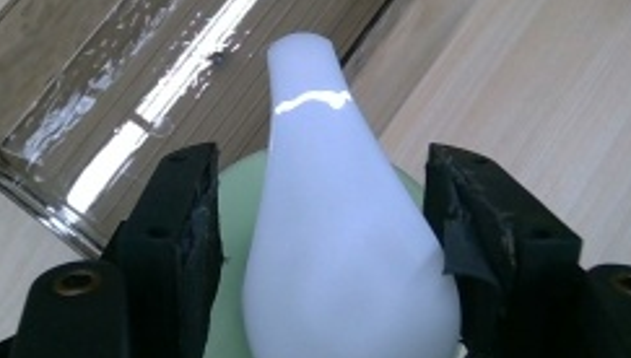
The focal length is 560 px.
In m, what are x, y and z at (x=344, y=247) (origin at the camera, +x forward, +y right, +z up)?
(0.094, 0.004, -0.011)

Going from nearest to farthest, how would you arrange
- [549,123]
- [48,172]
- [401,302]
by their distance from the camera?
[401,302] < [48,172] < [549,123]

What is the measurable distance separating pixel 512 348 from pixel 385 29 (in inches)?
10.76

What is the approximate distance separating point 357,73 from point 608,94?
0.154 metres

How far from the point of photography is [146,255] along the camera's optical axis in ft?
0.238

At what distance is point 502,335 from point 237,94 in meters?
0.279

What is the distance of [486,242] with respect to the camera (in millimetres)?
87

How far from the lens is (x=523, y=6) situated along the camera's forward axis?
36.2cm

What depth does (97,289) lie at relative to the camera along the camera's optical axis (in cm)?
6.8

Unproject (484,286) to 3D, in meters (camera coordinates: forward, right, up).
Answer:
(0.085, 0.025, -0.016)

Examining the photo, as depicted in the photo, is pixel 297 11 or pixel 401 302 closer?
pixel 401 302

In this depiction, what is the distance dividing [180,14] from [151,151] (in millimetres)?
90

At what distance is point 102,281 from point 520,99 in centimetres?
32.5

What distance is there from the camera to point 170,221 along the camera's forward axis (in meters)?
0.078

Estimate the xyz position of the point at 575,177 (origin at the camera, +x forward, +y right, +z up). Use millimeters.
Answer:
(343, 152, 1)

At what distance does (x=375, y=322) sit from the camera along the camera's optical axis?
0.089 meters

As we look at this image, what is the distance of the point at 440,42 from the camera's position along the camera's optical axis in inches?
13.96

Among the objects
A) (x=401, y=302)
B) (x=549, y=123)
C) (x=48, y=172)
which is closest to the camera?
(x=401, y=302)

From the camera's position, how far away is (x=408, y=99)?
1.139ft

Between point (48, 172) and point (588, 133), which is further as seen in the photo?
point (588, 133)

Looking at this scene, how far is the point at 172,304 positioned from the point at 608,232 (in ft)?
1.064

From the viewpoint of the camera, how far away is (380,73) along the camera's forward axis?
1.145 ft
